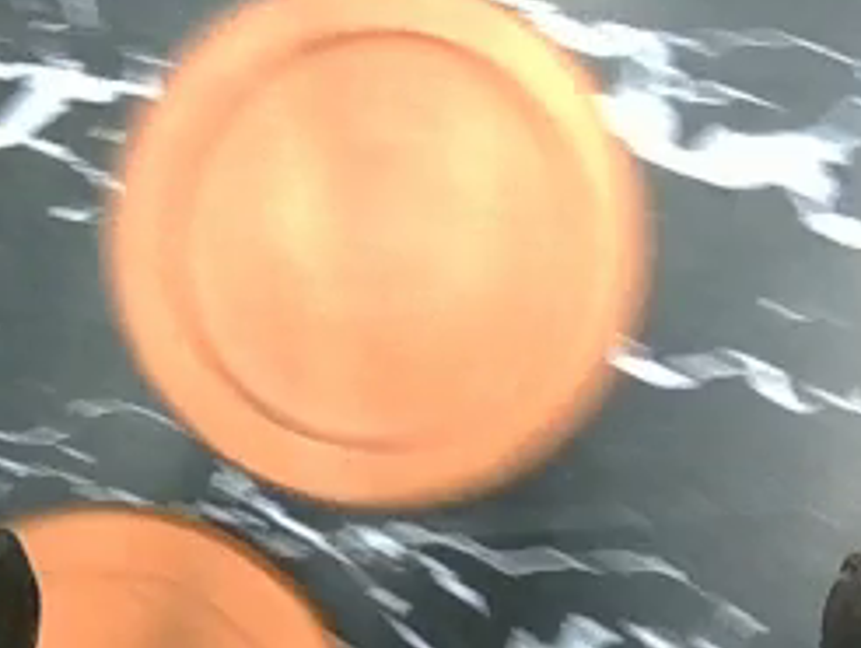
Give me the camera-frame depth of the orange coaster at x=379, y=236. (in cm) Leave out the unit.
23.1
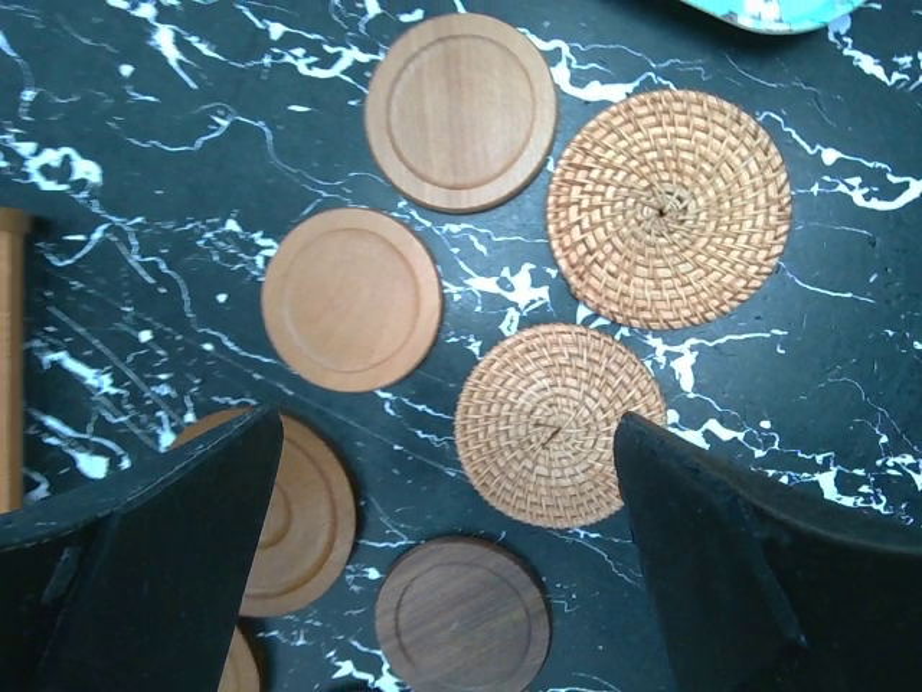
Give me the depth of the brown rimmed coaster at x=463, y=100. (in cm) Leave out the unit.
26.0
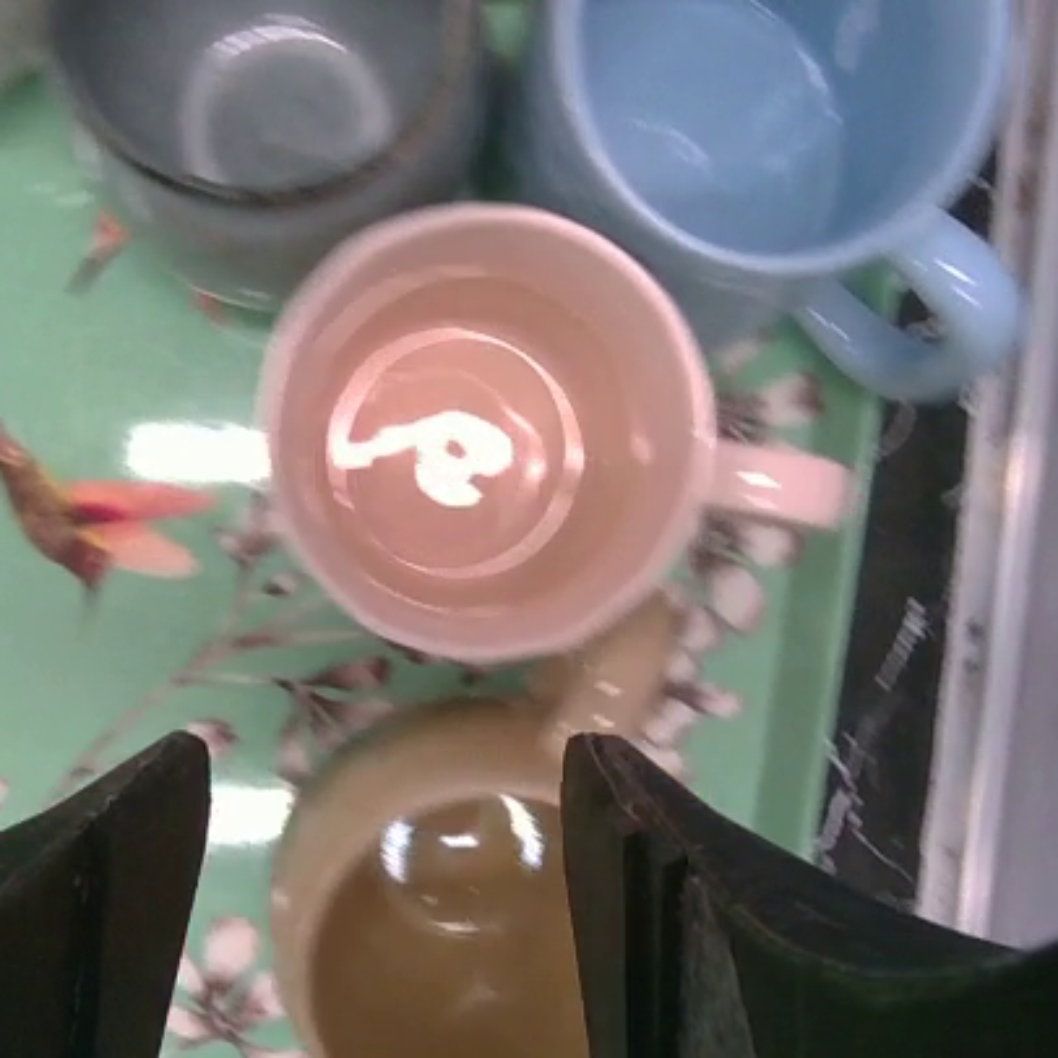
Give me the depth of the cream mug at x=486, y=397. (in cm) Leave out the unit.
27.9
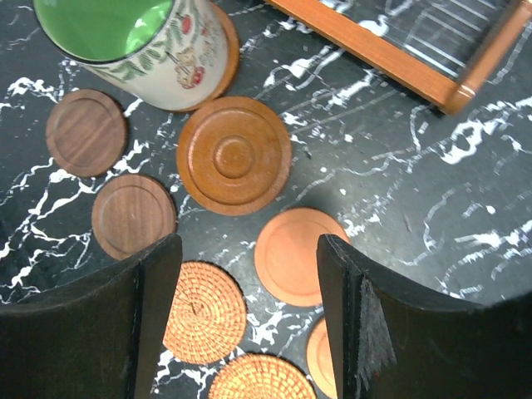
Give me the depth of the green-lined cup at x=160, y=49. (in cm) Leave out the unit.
20.6
